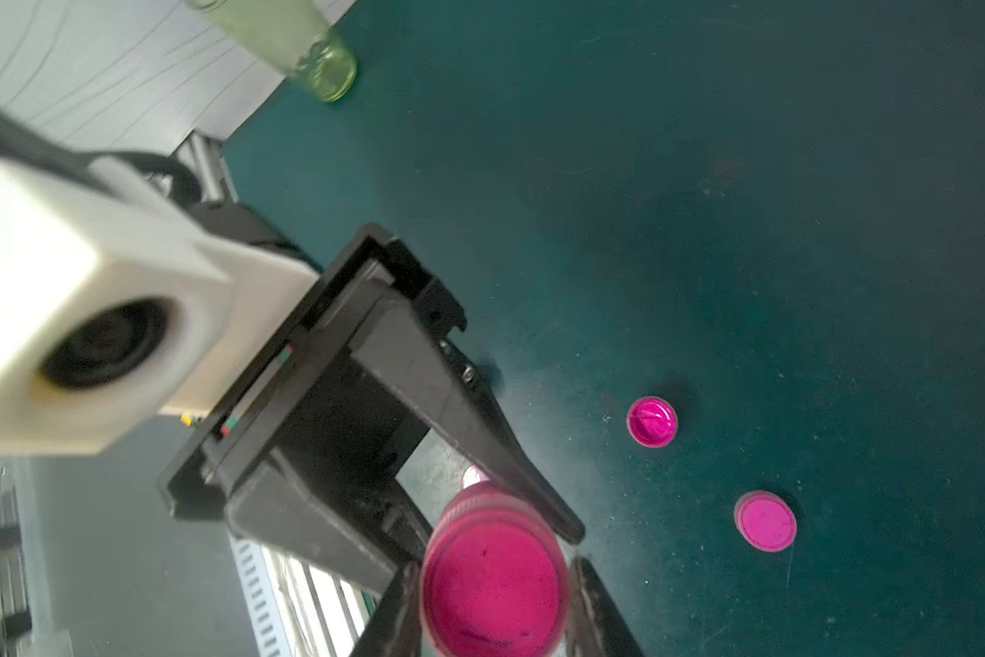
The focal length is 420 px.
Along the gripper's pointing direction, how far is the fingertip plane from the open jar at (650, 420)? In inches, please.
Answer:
7.1 inches.
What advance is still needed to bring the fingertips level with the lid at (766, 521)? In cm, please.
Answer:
13.7 centimetres.
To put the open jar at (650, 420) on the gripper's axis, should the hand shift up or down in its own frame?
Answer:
Down.
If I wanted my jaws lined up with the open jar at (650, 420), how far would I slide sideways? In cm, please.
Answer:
Right by 11.5 centimetres.
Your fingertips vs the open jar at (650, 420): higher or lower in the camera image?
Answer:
Lower.
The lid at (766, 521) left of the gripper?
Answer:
No.
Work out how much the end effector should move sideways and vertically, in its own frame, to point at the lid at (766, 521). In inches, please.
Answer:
Right by 7.1 inches, down by 5.2 inches.
